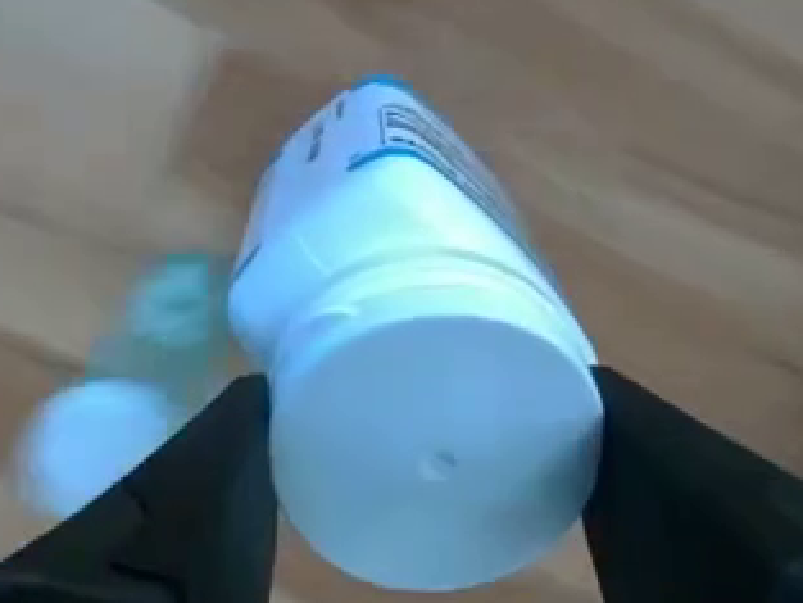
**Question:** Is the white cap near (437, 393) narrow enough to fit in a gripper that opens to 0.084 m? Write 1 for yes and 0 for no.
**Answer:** 1

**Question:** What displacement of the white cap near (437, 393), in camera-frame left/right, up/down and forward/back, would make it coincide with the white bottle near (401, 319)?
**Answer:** 0.004 m left, 0.008 m up and 0.003 m back.

